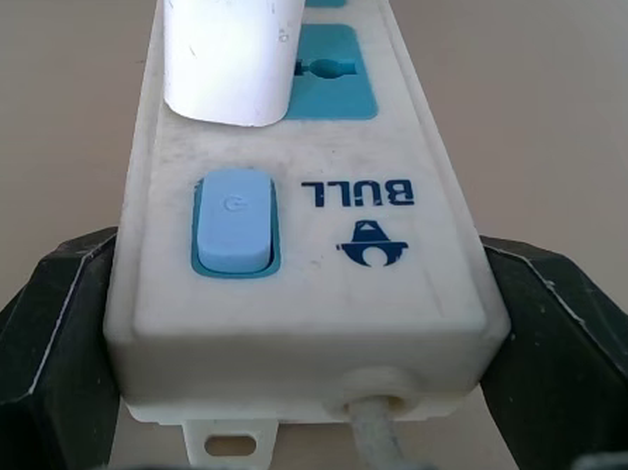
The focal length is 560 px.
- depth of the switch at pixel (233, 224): 3 in.
